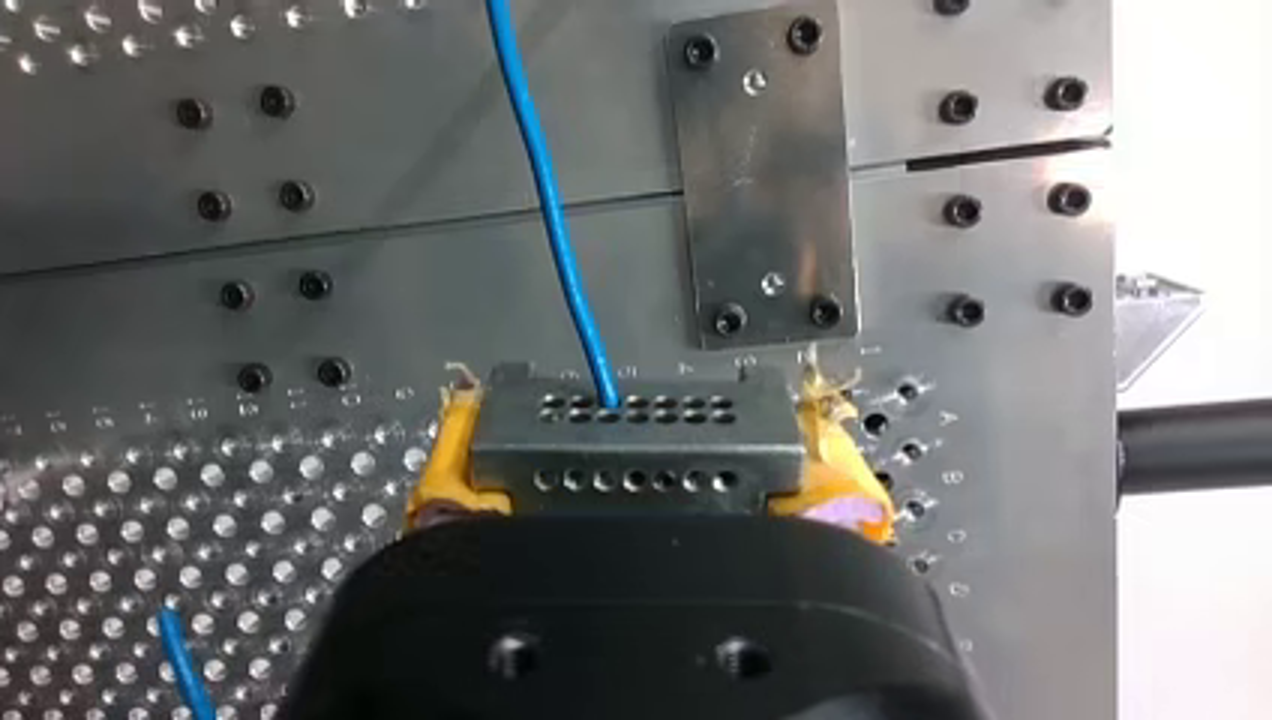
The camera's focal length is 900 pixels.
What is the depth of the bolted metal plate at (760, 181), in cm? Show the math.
Real size: about 5.4 cm
Edge pixels: (680, 180), (847, 168)
Apparent size = sqrt((847 - 680)^2 + (180 - 168)^2) = 167 px
Depth = focal length * real size / apparent size = 900 * 5.4 / 167 = 29.1 cm
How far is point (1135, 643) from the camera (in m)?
0.348
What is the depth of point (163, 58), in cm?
30.7
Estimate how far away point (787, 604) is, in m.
0.079
